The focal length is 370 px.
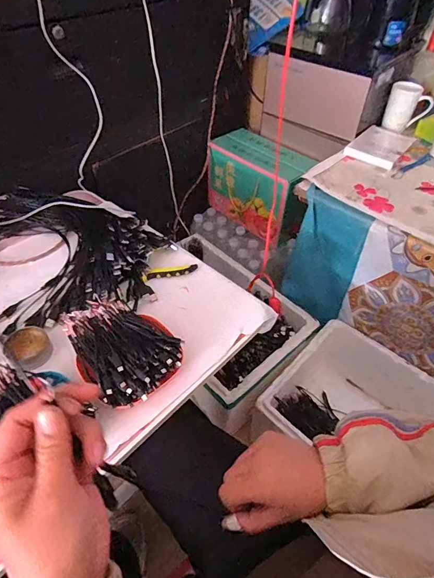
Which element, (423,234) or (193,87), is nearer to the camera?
(423,234)

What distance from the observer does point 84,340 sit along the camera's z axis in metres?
0.537

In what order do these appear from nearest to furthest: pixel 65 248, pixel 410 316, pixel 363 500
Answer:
pixel 363 500
pixel 65 248
pixel 410 316

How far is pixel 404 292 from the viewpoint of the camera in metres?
0.813

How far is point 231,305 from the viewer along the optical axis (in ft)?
2.094

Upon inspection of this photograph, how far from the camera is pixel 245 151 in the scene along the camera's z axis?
43.39 inches

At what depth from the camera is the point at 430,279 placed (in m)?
0.753

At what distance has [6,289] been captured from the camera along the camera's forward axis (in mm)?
665

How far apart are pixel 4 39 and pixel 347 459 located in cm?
86.0

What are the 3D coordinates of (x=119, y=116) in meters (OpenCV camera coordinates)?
(-0.241, -0.429, 0.909)

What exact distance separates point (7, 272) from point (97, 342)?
0.299 meters

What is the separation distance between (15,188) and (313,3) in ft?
3.018

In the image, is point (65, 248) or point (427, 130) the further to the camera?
point (427, 130)

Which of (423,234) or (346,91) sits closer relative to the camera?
(423,234)

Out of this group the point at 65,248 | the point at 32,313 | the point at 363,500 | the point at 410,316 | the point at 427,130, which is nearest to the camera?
the point at 363,500

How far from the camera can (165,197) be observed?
1126 millimetres

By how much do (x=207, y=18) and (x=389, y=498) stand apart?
1088 mm

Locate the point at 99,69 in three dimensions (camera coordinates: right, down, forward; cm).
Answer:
(-27.1, -50.7, 84.1)

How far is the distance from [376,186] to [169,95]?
638 millimetres

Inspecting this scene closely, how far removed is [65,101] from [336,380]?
963mm

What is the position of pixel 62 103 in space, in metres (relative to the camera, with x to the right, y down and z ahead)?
(-0.319, -0.385, 0.756)

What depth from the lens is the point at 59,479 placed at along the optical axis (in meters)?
0.232

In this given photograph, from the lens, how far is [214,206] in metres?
1.256
